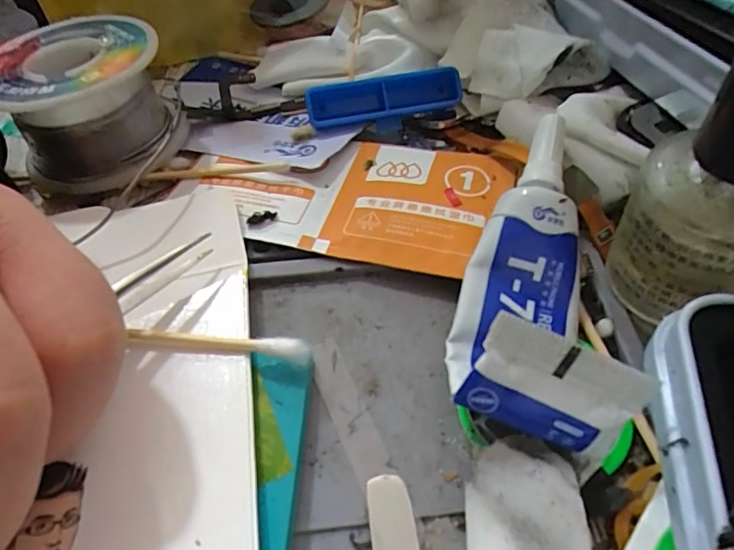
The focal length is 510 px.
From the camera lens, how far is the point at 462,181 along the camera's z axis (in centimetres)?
15.3

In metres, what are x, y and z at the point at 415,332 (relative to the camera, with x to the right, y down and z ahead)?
(0.012, 0.014, 0.128)

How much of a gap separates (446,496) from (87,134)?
0.472ft

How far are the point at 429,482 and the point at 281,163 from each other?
3.98 inches

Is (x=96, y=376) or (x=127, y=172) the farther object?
(x=127, y=172)

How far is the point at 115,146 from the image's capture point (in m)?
0.164

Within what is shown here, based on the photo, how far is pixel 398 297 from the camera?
0.134 meters

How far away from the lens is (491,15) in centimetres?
18.2

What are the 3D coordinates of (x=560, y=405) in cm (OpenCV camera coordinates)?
(3.4, 2.3, 9.1)

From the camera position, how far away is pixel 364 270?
5.40 inches

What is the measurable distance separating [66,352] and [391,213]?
0.089 metres

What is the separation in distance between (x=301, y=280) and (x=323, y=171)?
0.040 m

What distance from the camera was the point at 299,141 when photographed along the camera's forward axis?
16.7cm

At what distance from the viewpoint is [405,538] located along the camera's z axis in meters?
0.098

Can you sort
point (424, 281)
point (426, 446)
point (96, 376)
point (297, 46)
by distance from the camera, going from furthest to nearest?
point (297, 46), point (424, 281), point (426, 446), point (96, 376)

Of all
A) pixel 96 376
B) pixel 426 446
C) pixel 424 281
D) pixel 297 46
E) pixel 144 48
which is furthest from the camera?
pixel 297 46

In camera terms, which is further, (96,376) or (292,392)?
(292,392)

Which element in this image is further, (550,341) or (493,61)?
(493,61)

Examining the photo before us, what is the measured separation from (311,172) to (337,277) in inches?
1.50

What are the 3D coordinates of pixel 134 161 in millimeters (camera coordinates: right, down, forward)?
(-75, -37, 165)

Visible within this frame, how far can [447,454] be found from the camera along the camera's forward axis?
0.360 ft

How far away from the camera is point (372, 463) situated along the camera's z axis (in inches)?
4.28

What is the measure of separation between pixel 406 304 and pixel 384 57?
0.104 m
